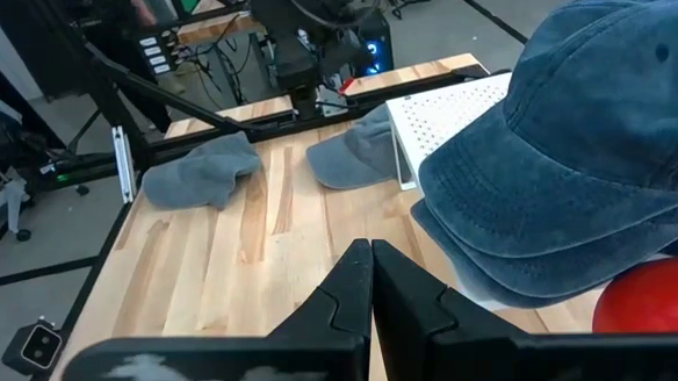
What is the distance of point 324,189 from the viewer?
2.128ft

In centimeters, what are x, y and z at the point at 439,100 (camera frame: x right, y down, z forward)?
(13.0, -11.6, 48.9)

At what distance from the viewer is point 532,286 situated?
240 mm

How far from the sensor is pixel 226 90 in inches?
76.91

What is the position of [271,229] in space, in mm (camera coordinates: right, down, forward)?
(-108, 62, 604)

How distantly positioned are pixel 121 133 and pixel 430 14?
11.786ft

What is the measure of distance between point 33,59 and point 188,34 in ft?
9.87

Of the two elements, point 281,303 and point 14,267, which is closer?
point 281,303

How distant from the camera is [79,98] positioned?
3.83 m

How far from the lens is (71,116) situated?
352.2 centimetres

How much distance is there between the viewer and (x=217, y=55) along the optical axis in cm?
181.3

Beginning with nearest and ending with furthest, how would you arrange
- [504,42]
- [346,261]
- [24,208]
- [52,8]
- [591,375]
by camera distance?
[591,375], [346,261], [52,8], [24,208], [504,42]

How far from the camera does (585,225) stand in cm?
22.2

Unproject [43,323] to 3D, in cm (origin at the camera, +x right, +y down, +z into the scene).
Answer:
(-38.8, 17.5, 49.1)

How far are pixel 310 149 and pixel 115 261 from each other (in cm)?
37.7

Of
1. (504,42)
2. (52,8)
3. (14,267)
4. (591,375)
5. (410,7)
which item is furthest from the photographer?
(410,7)

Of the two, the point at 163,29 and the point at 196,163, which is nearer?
the point at 196,163

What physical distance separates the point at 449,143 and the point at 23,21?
4.54 meters

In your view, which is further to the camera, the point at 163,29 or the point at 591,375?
the point at 163,29

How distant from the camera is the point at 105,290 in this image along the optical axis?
573 millimetres

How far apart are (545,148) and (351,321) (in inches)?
8.70

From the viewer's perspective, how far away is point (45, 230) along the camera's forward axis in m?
2.27

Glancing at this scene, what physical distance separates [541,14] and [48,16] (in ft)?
11.79
